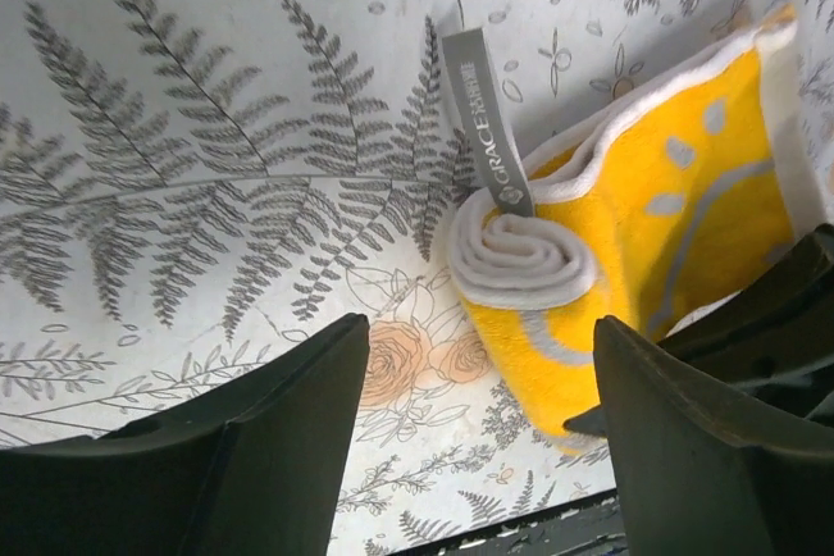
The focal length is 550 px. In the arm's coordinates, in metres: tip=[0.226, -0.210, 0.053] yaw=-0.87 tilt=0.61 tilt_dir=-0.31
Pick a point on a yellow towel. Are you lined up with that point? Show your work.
Yellow towel: pixel (669, 204)
Going straight down, the gripper lands at: (407, 245)
Error right in the image ≈ 0.105 m
Error up in the image ≈ -0.005 m (measured parallel to the ground, though from here the point appears above the landing spot)
Image right, in the arm's axes = (cos(yaw), sin(yaw)) = (cos(-0.87), sin(-0.87)) = (0.645, -0.764)
Image up, in the arm's axes = (-sin(yaw), cos(yaw)) = (0.764, 0.645)
Move = error right × image right + error up × image up = 0.105 × (0.645, -0.764) + (-0.005) × (0.764, 0.645) = (0.064, -0.083) m
Goal = tip + move = (0.226, -0.210) + (0.064, -0.083) = (0.290, -0.293) m
Length of the move = √(0.064² + (-0.083)²) = 0.105 m
Lined up (within 0.02 m)? 0.105 ≥ 0.02, so no
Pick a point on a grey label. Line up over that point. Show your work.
Grey label: pixel (465, 55)
Going straight down, the gripper lands at: (407, 245)
Error right in the image ≈ 0.020 m
Error up in the image ≈ 0.061 m
Image right, in the arm's axes = (cos(yaw), sin(yaw)) = (cos(-0.87), sin(-0.87)) = (0.645, -0.764)
Image up, in the arm's axes = (-sin(yaw), cos(yaw)) = (0.764, 0.645)
Move = error right × image right + error up × image up = 0.020 × (0.645, -0.764) + 0.061 × (0.764, 0.645) = (0.060, 0.024) m
Goal = tip + move = (0.226, -0.210) + (0.060, 0.024) = (0.286, -0.186) m
Length of the move = √(0.060² + 0.024²) = 0.065 m
Already lined up (within 0.02 m)? 0.065 ≥ 0.02, so no
